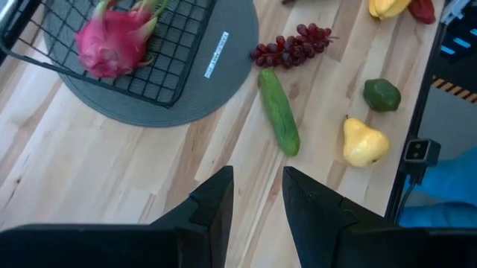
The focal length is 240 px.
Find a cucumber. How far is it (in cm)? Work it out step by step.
Location: (273, 97)
Edges: (264, 69), (293, 156)
Span in the image = sqrt((293 - 264)^2 + (156 - 69)^2) = 92 px
Physical span: about 16.1 cm
Depth = focal length * physical span / span in the image = 240 * 16.1 / 92 = 42.0 cm
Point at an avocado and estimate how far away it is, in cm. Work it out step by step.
Location: (381, 94)
Edges: (381, 79), (381, 111)
Span in the image = 111 - 79 = 32 px
Physical span: about 5.9 cm
Depth = focal length * physical span / span in the image = 240 * 5.9 / 32 = 44.2 cm
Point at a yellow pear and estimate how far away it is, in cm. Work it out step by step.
Location: (367, 148)
Edges: (367, 126), (367, 165)
Span in the image = 165 - 126 = 39 px
Physical span: about 6.7 cm
Depth = focal length * physical span / span in the image = 240 * 6.7 / 39 = 41.2 cm
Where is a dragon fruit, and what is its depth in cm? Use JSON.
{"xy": [113, 36], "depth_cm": 33.5}
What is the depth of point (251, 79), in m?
0.448
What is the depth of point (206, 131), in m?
0.424
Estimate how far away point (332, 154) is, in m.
0.453
